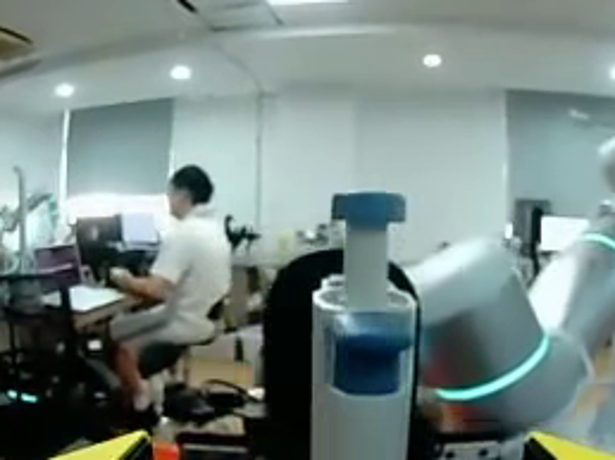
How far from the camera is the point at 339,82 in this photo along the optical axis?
5155 millimetres

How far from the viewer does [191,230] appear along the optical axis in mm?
2604

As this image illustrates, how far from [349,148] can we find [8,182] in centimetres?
402.5

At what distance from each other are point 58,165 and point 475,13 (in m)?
5.450

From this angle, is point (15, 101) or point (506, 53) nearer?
point (506, 53)

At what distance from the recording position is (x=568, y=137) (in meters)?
4.933

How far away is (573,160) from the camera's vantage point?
4926 millimetres

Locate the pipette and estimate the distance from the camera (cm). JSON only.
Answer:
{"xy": [358, 423], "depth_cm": 10.5}

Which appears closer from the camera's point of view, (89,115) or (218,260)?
(218,260)

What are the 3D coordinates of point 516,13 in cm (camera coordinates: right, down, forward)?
(150.3, -161.3, 325.1)

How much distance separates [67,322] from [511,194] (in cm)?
463.2

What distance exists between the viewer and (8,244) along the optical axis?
2.672m

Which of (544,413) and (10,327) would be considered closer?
(544,413)

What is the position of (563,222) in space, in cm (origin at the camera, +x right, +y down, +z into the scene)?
(257.4, -9.3, 464.9)

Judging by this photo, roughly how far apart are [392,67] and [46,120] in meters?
4.482

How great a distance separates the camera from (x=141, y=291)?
7.763 ft

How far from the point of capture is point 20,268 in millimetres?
2585

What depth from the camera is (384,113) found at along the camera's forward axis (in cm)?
522.8
